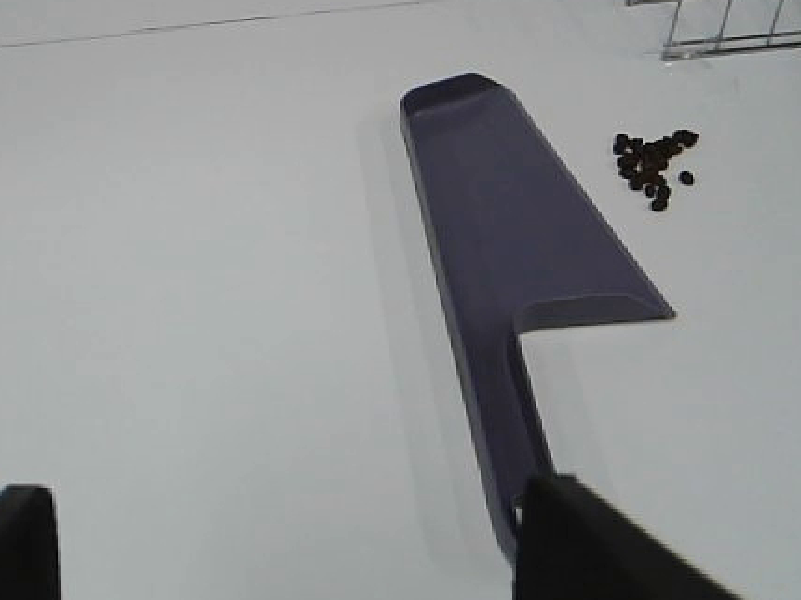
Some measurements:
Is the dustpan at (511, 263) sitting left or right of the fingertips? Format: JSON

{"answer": "right"}

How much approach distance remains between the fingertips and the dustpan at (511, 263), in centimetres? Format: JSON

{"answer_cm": 38.0}

